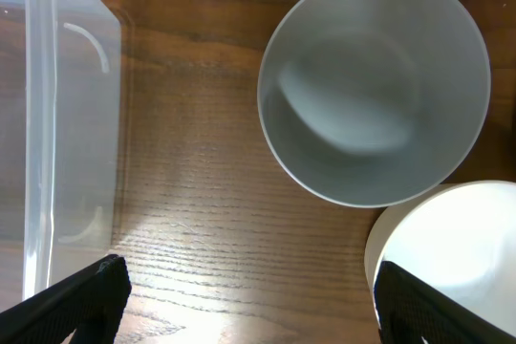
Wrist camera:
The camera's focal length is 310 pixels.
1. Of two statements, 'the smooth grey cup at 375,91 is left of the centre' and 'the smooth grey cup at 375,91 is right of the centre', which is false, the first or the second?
the first
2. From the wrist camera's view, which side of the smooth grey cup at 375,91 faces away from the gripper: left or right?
right
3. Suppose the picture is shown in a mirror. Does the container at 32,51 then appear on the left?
no
